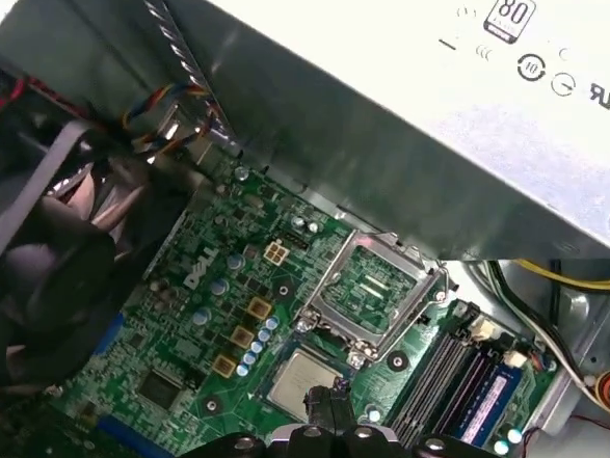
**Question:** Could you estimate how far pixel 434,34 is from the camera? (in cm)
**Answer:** 9.6

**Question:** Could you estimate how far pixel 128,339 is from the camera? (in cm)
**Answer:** 22.7

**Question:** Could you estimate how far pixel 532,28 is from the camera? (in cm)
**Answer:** 9.6

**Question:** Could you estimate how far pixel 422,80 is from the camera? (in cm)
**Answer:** 9.5

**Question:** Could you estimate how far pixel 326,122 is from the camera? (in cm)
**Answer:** 12.6

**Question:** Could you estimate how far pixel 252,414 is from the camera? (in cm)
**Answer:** 22.4

